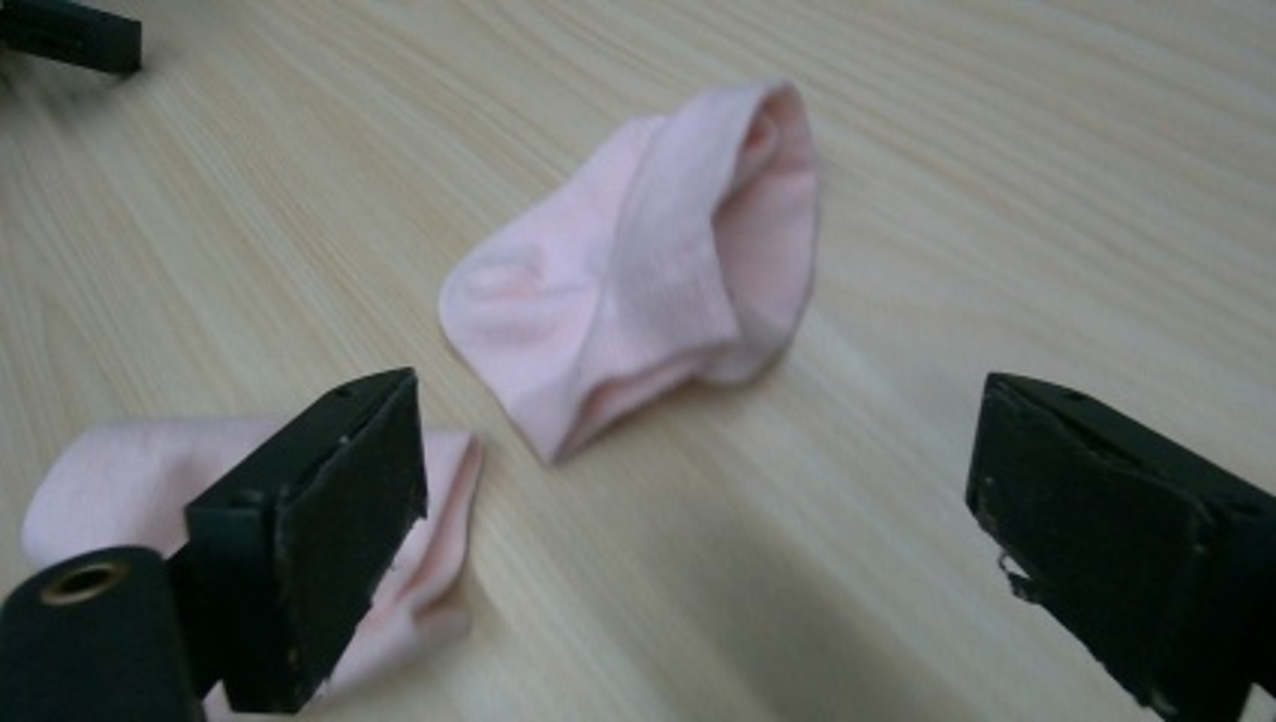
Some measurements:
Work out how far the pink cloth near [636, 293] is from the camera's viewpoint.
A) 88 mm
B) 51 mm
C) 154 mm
C)
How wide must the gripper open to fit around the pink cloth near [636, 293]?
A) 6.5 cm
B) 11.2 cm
B)
